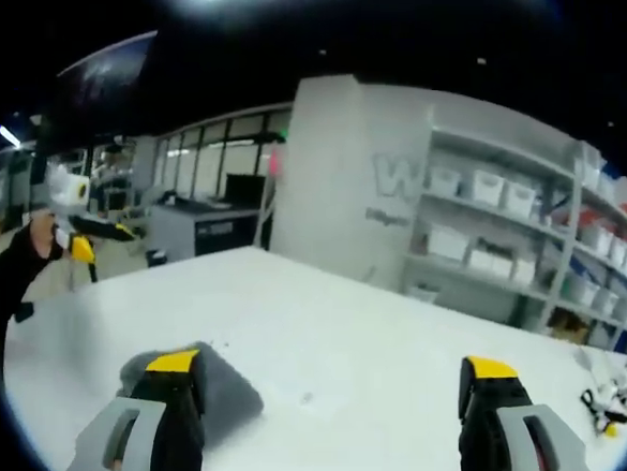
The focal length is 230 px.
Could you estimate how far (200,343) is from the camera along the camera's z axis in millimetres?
315

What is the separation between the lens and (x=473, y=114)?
1800 mm

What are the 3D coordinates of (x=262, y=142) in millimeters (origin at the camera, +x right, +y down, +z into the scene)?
(-898, -1621, 3623)

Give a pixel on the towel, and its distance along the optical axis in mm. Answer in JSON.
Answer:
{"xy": [226, 391], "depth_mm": 235}

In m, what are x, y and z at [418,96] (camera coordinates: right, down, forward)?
(1.179, -1.665, 2.074)

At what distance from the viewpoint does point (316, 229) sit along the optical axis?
2.710 metres

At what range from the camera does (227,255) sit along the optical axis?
3.084 feet

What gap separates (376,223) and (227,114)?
137.12 inches

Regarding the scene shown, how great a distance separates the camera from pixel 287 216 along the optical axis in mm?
2795

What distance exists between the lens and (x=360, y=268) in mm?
2609

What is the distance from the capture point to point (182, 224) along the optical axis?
203.0 centimetres

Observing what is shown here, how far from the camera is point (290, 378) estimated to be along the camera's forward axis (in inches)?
13.68

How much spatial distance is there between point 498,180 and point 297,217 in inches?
86.60

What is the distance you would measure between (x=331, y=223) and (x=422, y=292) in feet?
4.210

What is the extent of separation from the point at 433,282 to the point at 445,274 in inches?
6.46

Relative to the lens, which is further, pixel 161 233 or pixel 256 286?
pixel 161 233

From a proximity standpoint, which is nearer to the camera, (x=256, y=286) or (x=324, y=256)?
(x=256, y=286)

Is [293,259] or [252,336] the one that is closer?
[252,336]
